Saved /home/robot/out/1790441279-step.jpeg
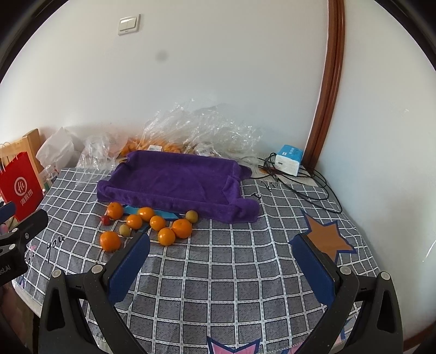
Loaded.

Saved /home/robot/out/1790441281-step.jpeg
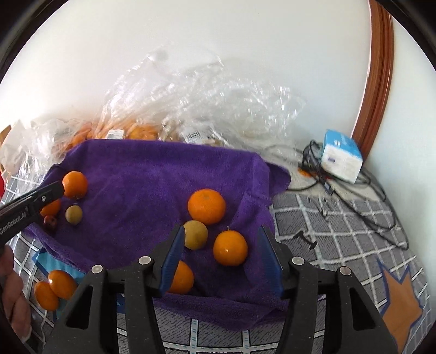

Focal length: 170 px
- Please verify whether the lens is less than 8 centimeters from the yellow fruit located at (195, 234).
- No
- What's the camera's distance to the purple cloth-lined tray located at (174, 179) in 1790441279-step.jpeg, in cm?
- It's 45.2 centimeters away.
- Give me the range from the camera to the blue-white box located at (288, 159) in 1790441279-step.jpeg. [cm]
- Approximately 53.6 centimeters.
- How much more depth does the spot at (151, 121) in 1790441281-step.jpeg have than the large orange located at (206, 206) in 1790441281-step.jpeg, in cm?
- Depth difference is 14.2 centimeters.
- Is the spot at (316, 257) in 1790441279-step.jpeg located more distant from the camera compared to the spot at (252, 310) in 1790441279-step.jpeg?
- No
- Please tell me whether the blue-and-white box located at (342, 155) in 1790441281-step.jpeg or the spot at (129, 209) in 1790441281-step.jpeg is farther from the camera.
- The blue-and-white box located at (342, 155) in 1790441281-step.jpeg, I'd say.
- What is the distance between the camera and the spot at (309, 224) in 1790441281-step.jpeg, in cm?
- Approximately 18.1 centimeters.
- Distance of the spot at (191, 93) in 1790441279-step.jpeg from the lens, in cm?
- Maybe 53.7 centimeters.
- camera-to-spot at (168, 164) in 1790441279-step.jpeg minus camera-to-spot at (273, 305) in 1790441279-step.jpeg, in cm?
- Roughly 29.5 centimeters farther from the camera.
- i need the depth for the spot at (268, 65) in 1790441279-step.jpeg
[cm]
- It's about 48.4 centimeters away.
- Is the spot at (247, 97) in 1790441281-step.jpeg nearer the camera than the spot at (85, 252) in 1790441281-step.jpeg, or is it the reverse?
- It's the spot at (85, 252) in 1790441281-step.jpeg.
